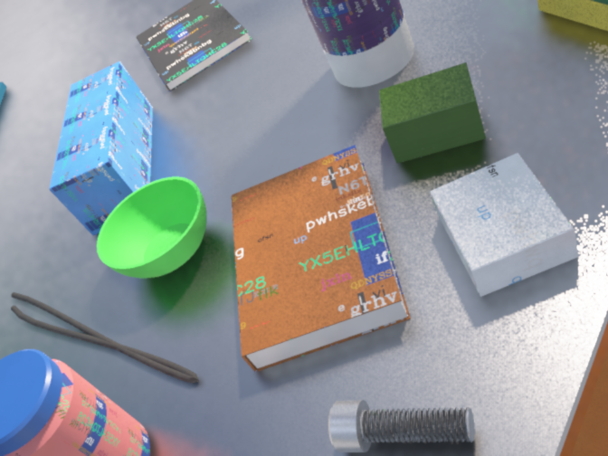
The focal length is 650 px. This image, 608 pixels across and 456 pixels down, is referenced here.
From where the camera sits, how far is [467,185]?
0.480 m

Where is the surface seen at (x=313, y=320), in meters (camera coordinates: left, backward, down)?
(-0.007, -0.463, 0.066)

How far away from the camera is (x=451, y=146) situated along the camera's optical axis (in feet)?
1.821

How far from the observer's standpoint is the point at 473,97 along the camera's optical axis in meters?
0.523

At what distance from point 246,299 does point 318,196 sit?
0.108 meters

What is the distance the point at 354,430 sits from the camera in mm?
391

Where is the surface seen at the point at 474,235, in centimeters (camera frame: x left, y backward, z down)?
(-11.7, -44.8, 0.5)

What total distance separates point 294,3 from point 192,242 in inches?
16.72

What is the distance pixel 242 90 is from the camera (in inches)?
29.68

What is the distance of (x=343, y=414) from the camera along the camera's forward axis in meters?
0.398

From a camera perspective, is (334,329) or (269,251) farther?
(269,251)

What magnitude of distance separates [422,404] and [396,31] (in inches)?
14.77

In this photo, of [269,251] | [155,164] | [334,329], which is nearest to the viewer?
[334,329]

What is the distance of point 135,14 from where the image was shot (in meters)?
1.036

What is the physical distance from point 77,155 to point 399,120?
328mm

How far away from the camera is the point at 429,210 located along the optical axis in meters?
0.522

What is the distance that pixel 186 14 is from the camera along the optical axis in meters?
0.926

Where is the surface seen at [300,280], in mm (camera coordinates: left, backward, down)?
(2, -493, 40)

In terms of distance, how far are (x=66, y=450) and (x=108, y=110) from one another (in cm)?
39.6

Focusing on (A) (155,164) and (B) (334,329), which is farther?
(A) (155,164)

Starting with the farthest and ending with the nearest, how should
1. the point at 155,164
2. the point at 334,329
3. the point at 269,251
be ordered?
the point at 155,164, the point at 269,251, the point at 334,329

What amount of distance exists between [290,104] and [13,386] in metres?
0.410
